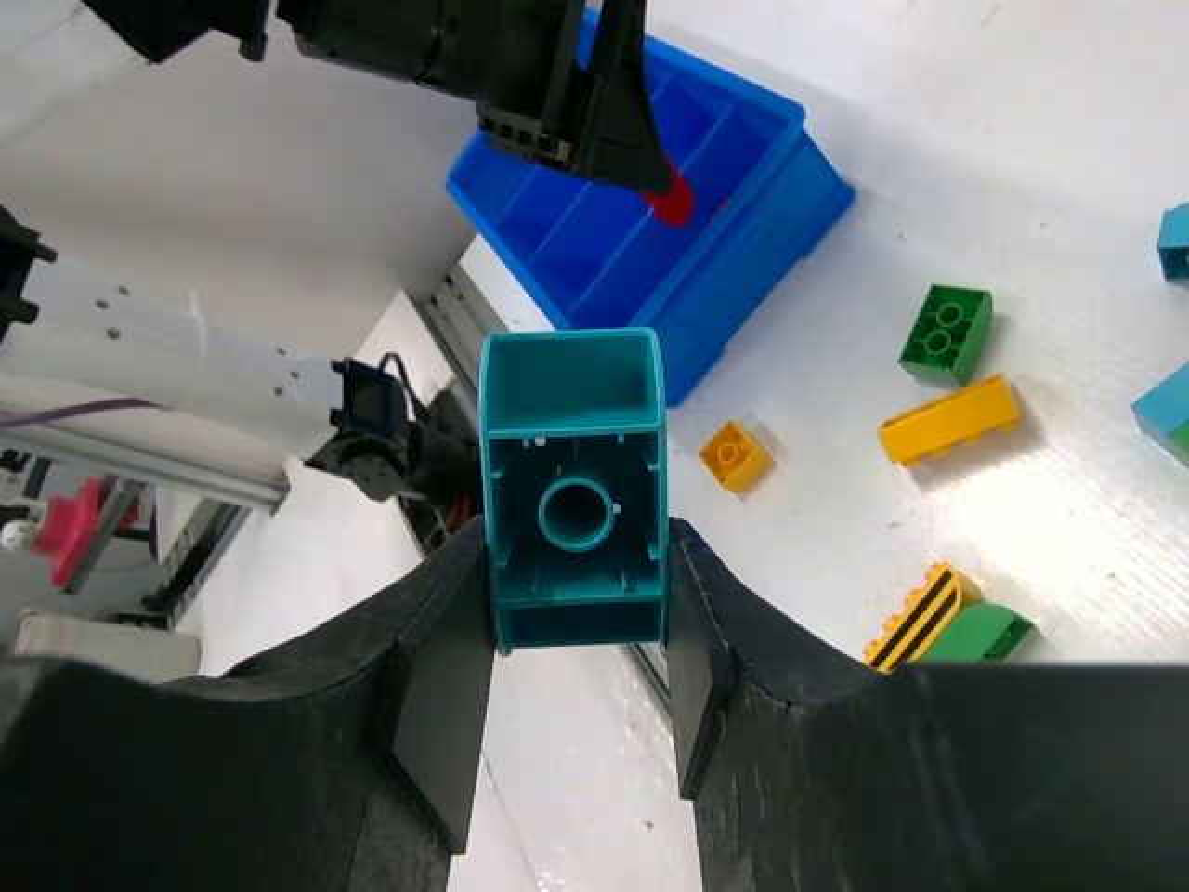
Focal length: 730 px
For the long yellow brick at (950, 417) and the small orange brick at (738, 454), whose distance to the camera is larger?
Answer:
The small orange brick.
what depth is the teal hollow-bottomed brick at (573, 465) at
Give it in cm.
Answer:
13.0 cm.
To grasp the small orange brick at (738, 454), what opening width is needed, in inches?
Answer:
1.5 in.
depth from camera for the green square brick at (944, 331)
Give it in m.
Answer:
0.381 m.
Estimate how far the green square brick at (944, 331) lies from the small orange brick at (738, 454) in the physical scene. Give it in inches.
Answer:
5.3 in.
